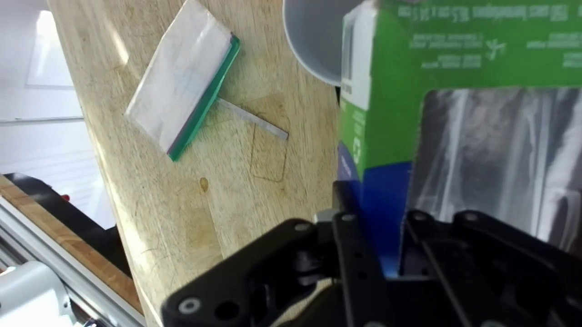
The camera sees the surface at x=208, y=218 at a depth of 40cm.
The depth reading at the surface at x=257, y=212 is 38cm.
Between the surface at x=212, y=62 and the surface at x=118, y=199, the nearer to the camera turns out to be the surface at x=212, y=62.
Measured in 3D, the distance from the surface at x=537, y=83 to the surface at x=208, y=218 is 36cm.
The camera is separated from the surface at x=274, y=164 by 36cm.
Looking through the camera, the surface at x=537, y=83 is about 11cm away.
